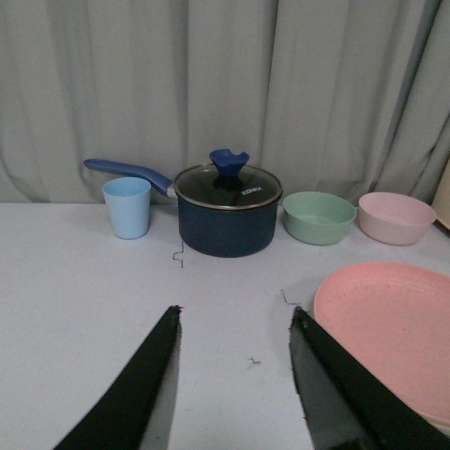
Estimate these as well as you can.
Need the left-right offset of the pink plate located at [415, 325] wrt the fingertips. Right by 25.5cm
Quick one: in the hand's frame, is the pink plate up or down from the tool line, and how far? Down by 24.8cm
After a 60cm push forward along its pointing axis, is the end effector still shy of the pink plate? Nope
